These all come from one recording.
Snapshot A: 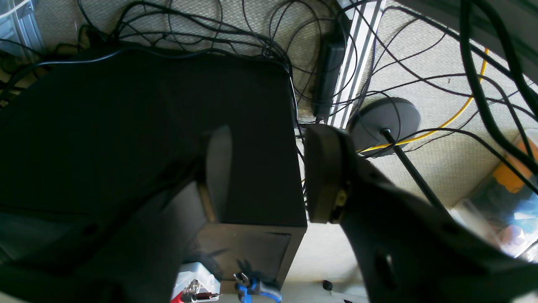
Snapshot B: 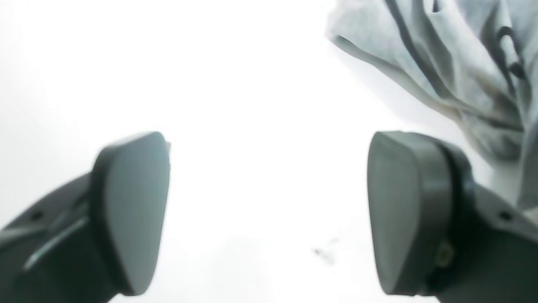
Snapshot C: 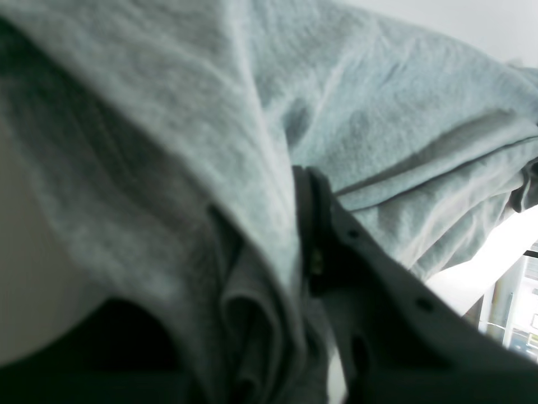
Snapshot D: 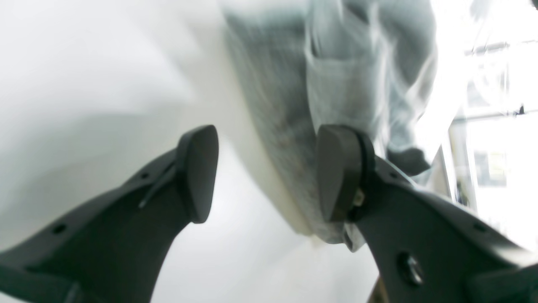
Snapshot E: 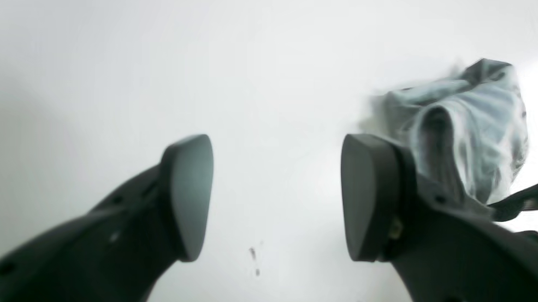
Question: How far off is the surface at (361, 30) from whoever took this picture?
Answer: 14.0 in

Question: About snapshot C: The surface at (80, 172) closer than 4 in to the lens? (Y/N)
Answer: Y

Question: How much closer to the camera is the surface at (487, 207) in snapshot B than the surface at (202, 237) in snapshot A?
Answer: 7.7 in

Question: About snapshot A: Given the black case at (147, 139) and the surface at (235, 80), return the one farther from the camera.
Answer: The surface at (235, 80)

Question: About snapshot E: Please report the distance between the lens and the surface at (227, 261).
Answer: 9.1 in

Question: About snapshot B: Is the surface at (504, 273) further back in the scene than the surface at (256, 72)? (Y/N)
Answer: N

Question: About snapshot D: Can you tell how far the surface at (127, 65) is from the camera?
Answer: 4.3 in

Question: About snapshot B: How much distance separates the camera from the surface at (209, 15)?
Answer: 13.2 in

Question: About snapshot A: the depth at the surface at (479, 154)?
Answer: 35.6 in

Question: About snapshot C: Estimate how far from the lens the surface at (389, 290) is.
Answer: 2.5 in

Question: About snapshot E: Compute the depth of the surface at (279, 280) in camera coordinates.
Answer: 9.6 in

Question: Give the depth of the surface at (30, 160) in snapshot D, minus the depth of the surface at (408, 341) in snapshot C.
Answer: 1.2 in

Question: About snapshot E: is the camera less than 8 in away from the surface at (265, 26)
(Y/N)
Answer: N

